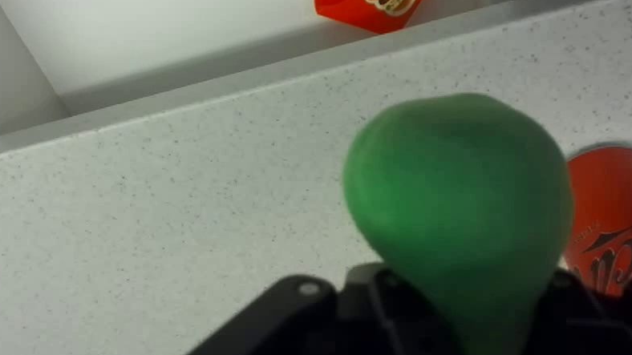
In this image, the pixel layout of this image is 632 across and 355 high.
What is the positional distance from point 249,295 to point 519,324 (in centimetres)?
32.8

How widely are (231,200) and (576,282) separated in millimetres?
282

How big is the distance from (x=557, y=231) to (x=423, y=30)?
0.227 meters

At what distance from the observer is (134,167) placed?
0.374 metres

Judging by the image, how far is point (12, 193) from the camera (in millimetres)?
394

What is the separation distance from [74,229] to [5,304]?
111 millimetres

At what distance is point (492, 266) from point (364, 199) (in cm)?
3.0

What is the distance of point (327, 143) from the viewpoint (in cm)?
35.5

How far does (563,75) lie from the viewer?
12.52 inches

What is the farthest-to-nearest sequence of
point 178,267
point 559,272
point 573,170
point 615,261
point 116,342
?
1. point 116,342
2. point 178,267
3. point 573,170
4. point 615,261
5. point 559,272

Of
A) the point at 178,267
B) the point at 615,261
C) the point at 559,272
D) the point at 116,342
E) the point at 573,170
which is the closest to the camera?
the point at 559,272

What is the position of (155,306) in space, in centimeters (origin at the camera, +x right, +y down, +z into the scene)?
(-12.3, 9.9, 45.0)

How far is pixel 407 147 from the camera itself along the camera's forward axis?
0.125 metres

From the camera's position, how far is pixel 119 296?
1.465ft

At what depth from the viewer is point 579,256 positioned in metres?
0.296

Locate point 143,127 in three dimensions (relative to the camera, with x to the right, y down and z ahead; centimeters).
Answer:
(-10.4, -3.0, 35.7)

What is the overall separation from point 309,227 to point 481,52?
0.158 m

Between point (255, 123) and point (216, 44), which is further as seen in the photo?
point (216, 44)

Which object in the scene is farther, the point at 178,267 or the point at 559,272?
the point at 178,267

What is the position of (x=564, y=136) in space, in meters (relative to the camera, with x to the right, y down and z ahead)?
(0.144, -0.024, 0.340)

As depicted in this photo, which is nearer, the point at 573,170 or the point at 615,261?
the point at 615,261

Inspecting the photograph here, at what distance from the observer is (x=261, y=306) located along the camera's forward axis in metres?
0.117

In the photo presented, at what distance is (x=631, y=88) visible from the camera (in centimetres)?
32.0
